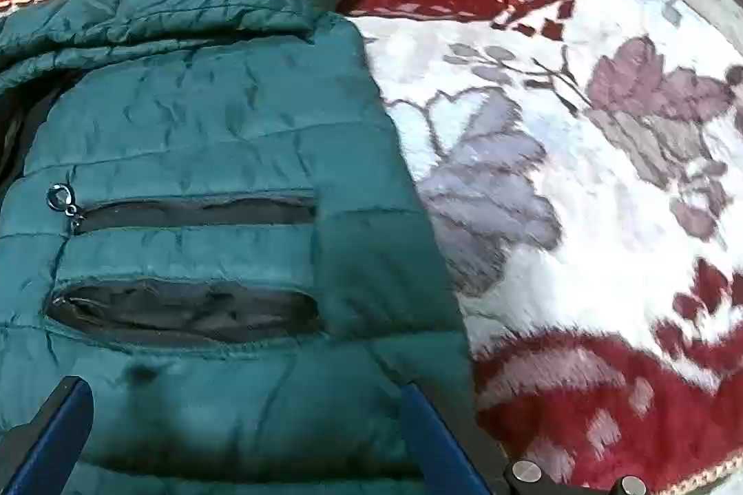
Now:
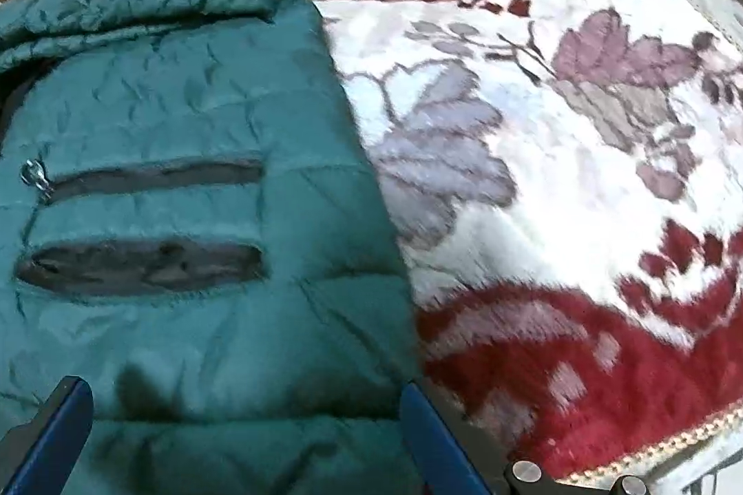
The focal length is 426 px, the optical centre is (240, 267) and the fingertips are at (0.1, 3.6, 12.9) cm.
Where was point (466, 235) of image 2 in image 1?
[514, 279]
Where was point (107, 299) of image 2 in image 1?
[149, 347]
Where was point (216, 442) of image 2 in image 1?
out of view
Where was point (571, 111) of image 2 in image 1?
[608, 144]
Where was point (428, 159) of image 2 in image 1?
[475, 197]
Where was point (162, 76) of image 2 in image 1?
[198, 96]
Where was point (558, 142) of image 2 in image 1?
[599, 179]
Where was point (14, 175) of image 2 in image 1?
[39, 199]
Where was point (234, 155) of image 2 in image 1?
[283, 191]
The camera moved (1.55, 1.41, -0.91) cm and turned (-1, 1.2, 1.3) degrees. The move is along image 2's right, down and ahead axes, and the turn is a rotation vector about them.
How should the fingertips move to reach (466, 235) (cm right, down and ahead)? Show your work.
In image 1: (514, 279)
Lens distortion: too large to triangulate
Estimated depth ≈ 16.5 cm
Right of the camera ≈ 9.8 cm
Down from the camera ≈ -1.4 cm
Offset = (right, down, depth) − fingertips = (9.8, -1.4, 16.5) − (0.1, 3.6, 12.9) = (9.7, -5.0, 3.6) cm
Between the fingers? no
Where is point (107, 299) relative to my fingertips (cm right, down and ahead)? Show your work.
In image 1: (149, 347)
Lens distortion: small
Corrected for the turn = (149, 347) rotated by (1, -1.2, -1.3) degrees = (142, 342)
Shift in y = 342 − 299 = 43 px
Pixels from centre = 342 − 267 = 75 px
Depth = (focal length × move down − pixels from centre × move ahead) ÷ shift = (426 × 1.41 − 75 × (-0.91)) ÷ 43 = (600.66 − (-68.25)) ÷ 43 = 668.91 ÷ 43 = 15.6 cm
Right of the camera = (x − centre x) × depth ÷ focal length = (107 − 240) × 15.6 ÷ 426 = -4.9 cm
Down from the camera = (y − centre y) × depth ÷ focal length = (299 − 267) × 15.6 ÷ 426 = 1.2 cm
Offset = (right, down, depth) − fingertips = (-4.9, 1.2, 15.6) − (0.1, 3.6, 12.9) = (-5.0, -2.4, 2.7) cm
Between the fingers? no
